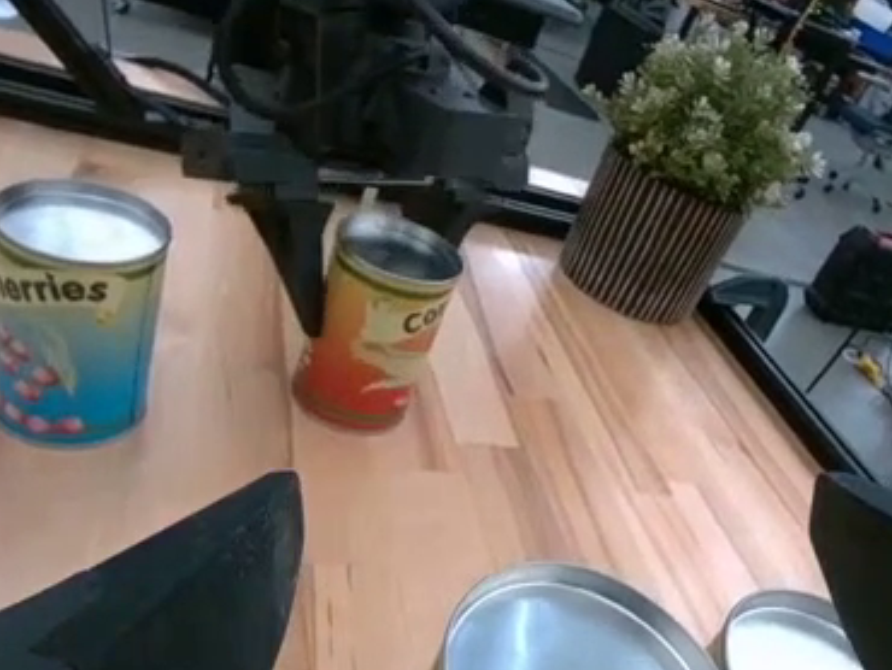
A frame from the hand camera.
What's the sideways correction so the jaws line up with the orange-sided can? [mm]
Answer: left 80
Would moving the gripper 400 millimeters in its pointing direction leave it still before the orange-sided can?
Answer: no
